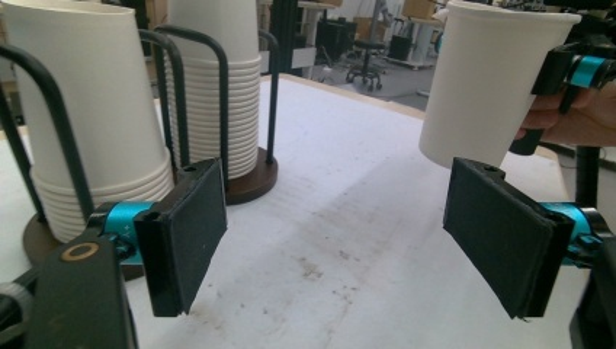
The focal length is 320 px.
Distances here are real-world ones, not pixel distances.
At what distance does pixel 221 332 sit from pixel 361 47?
344.1 cm

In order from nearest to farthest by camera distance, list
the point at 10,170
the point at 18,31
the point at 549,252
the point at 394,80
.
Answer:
the point at 549,252, the point at 18,31, the point at 10,170, the point at 394,80

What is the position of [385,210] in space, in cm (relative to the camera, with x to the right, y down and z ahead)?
(7.1, 3.3, 28.9)

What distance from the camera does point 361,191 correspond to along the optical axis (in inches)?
12.27

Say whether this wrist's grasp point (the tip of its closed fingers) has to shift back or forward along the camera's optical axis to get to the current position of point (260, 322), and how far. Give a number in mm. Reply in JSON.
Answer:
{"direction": "forward", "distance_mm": 64}

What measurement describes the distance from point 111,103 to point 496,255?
180 mm

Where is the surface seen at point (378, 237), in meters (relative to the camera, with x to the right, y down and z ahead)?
(0.056, 0.051, 0.254)

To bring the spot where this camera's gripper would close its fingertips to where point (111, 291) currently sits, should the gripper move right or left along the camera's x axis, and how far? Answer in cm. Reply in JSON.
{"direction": "left", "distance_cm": 4.2}

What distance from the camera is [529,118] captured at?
25.2 cm

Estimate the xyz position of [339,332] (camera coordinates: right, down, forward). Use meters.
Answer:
(0.018, 0.090, 0.179)

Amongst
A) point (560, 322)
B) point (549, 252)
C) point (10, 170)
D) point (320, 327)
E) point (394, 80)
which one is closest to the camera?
point (549, 252)

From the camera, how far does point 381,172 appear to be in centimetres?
35.1

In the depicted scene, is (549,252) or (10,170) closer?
(549,252)

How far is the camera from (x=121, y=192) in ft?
0.594

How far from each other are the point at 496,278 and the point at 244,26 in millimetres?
222

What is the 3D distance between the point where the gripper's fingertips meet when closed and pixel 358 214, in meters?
0.170

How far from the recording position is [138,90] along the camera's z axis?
17.2cm

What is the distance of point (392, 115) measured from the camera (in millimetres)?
535

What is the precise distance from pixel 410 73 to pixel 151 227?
4.595 m

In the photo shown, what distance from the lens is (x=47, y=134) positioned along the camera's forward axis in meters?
0.160

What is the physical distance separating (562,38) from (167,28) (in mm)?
229

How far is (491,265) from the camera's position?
82 millimetres

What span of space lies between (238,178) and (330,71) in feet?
11.225

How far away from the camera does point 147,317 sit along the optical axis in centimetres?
17.2

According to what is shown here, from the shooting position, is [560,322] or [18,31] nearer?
[18,31]

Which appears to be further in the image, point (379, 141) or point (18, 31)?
point (379, 141)

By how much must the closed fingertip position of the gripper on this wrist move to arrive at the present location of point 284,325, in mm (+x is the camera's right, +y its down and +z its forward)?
(-23, 78, 65)
